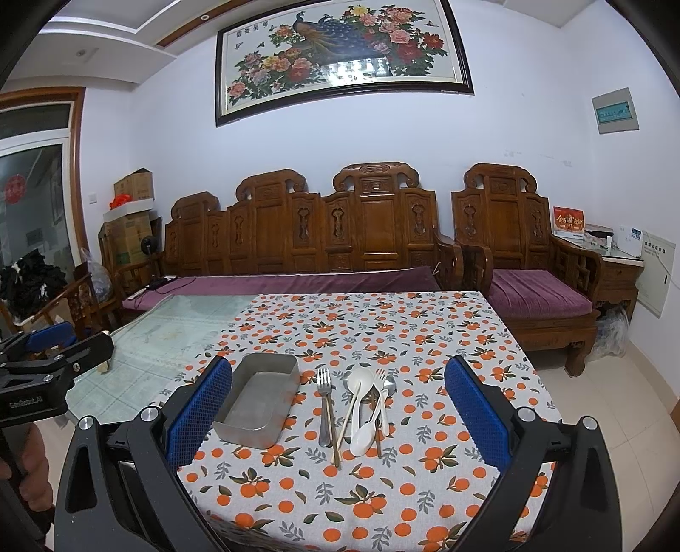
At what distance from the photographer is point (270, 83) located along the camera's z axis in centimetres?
137.1

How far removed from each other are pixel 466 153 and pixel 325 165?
35.25 inches

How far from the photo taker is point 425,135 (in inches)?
52.92

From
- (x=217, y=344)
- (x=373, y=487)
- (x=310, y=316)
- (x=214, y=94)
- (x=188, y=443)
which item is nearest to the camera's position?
(x=188, y=443)

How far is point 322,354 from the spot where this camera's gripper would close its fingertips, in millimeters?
500

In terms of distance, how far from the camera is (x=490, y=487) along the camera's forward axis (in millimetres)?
236

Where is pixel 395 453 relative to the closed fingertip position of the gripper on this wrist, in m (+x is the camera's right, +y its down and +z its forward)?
(0.086, 0.219, 0.207)

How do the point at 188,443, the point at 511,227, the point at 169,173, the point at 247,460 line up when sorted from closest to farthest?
the point at 188,443
the point at 247,460
the point at 511,227
the point at 169,173

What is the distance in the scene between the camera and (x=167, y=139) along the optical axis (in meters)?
1.657

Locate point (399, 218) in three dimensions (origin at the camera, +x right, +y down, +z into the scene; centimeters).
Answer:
(36.2, -40.5, 148.2)

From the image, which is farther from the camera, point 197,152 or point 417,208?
point 197,152

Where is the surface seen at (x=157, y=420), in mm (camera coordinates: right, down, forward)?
(-56, 41, 58)

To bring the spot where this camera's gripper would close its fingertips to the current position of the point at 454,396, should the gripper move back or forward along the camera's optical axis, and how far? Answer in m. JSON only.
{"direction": "back", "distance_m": 0.033}

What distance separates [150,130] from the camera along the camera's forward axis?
1.651m

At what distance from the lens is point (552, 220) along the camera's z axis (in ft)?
4.096

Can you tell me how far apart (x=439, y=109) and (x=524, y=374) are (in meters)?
1.546

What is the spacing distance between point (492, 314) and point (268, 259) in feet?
4.529

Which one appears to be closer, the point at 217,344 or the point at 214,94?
the point at 217,344

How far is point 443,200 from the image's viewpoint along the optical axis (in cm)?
145.4

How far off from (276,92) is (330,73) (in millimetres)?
394

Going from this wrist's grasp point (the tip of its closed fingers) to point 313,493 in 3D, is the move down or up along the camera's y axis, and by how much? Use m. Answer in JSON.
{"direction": "down", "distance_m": 0.251}

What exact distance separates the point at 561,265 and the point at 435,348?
1.238m

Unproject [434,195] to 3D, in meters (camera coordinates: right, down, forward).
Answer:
(0.570, -0.543, 1.420)

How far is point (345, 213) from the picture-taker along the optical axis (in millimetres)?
1550

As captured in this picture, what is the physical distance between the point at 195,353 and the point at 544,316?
1.281 meters

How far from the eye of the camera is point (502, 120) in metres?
1.179
